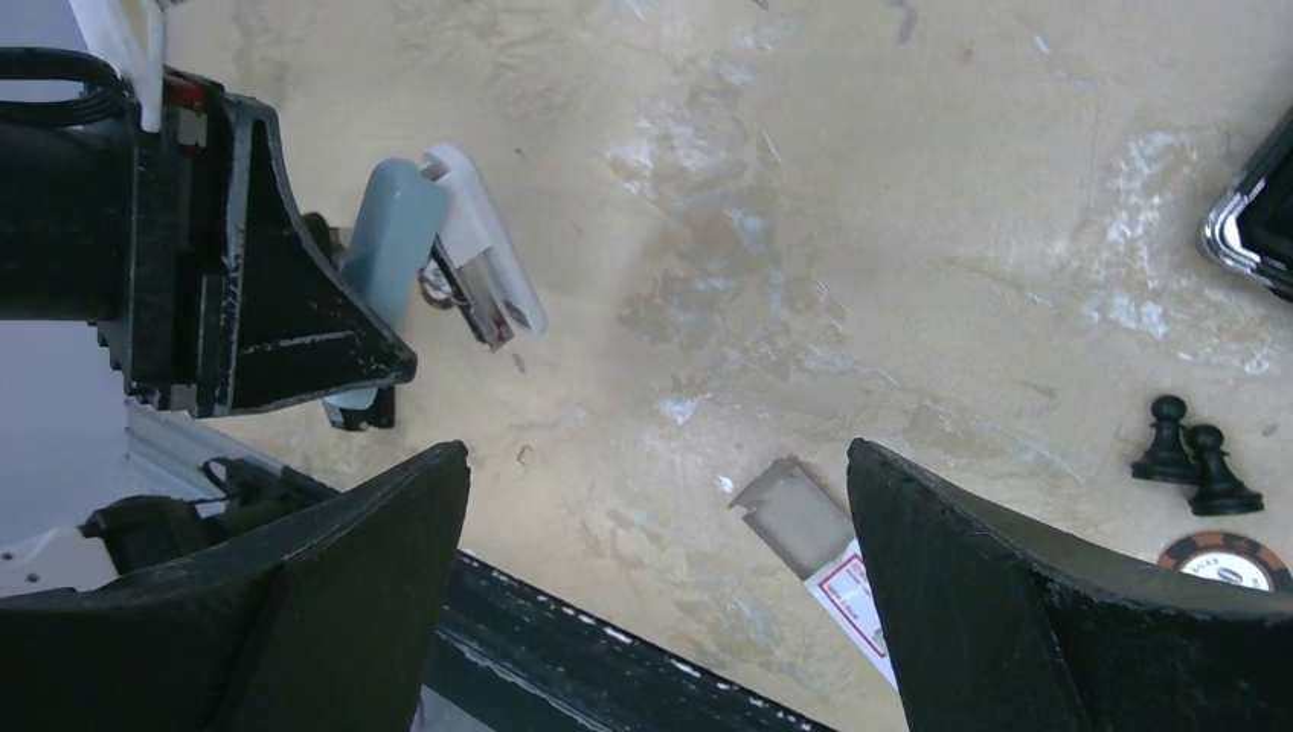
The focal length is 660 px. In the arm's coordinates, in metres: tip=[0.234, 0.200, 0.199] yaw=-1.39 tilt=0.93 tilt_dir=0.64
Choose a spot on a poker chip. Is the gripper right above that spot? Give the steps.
Poker chip: at (1214, 555)
Where the gripper would land: (860, 427)
Offset right in the image ~ 0.131 m
Offset up in the image ~ -0.043 m
Image right, in the arm's axes = (cos(yaw), sin(yaw)) = (cos(-1.39), sin(-1.39)) = (0.180, -0.984)
Image up, in the arm's axes = (-sin(yaw), cos(yaw)) = (0.984, 0.180)
Move = offset right * image right + offset up * image up = 0.131 * (0.180, -0.984) + (-0.043) * (0.984, 0.180) = (-0.019, -0.137) m
New position = tip + move = (0.234, 0.200) + (-0.019, -0.137) = (0.215, 0.063) m
Length of the move = sqrt((-0.019)**2 + (-0.137)**2) = 0.138 m
Lined up (within 0.02 m)? 0.138 >= 0.02, so no
